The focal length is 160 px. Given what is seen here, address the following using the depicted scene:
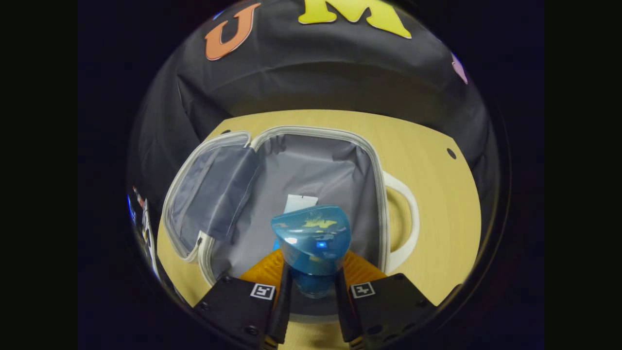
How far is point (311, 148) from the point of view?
316 millimetres

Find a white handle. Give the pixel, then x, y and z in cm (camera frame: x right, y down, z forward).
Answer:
(406, 219), at (18.3, 6.2, 25.2)

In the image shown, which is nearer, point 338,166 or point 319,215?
point 319,215

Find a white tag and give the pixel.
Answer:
(301, 201)

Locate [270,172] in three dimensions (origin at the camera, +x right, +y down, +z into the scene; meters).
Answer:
(-0.077, -0.041, 0.323)

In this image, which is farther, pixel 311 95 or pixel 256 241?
pixel 311 95

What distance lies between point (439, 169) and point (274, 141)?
410 mm

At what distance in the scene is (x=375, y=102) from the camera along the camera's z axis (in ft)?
1.56

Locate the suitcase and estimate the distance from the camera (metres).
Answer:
(311,175), 0.315 metres

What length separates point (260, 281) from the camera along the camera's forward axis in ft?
0.27

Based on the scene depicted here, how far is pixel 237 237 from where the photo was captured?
9.80 inches

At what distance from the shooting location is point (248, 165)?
0.28m

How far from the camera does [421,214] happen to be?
252mm

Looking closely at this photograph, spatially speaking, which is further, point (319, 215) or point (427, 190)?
point (427, 190)

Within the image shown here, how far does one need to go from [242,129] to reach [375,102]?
502 millimetres

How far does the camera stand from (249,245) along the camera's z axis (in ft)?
0.81

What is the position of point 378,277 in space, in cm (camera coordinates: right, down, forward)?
(4.6, 6.5, 8.3)

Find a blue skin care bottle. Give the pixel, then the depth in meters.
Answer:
(311, 238), 0.080 meters

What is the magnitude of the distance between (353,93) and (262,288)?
633 millimetres

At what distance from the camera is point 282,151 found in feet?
1.11

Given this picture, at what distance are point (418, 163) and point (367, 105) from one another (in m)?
0.34
